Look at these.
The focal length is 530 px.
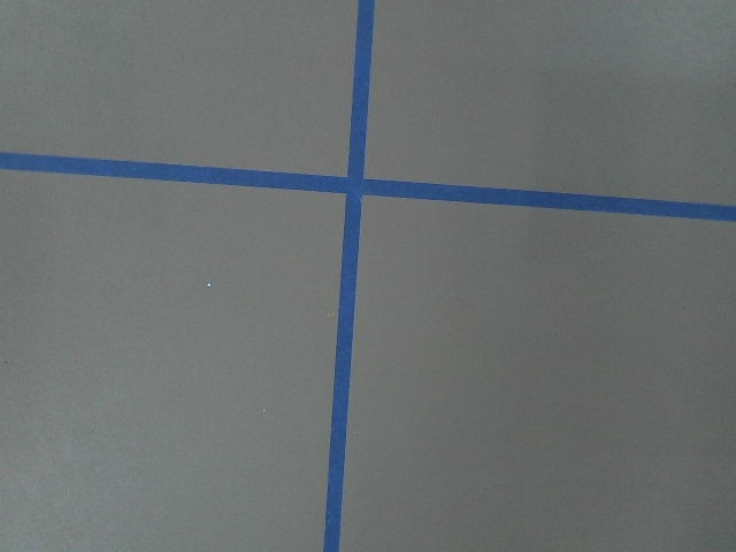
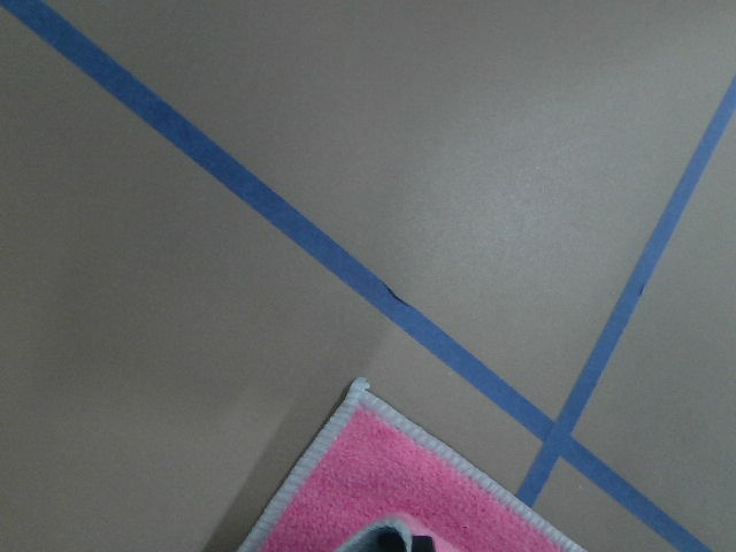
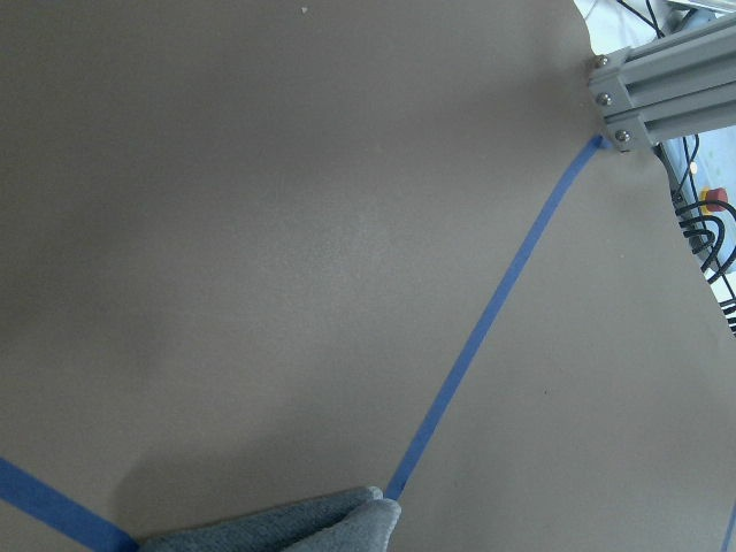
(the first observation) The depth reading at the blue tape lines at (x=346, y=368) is 34.6 cm.
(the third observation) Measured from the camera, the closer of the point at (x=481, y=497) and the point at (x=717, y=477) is the point at (x=481, y=497).
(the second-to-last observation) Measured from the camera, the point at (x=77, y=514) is 17.3 cm away.
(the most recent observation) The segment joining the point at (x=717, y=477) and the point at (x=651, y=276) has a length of 21.9 cm.
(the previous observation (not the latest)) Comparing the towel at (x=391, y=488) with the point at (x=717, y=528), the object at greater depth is the point at (x=717, y=528).
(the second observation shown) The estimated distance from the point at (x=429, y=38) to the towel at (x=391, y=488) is 18.7 cm.
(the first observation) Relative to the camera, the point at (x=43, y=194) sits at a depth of 33.0 cm.
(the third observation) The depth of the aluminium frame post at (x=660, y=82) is 34.5 cm.
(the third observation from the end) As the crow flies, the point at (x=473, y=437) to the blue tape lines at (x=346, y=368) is 9.6 cm.
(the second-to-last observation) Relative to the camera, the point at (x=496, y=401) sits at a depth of 22.7 cm.
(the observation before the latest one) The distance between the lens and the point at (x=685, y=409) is 26.2 cm.
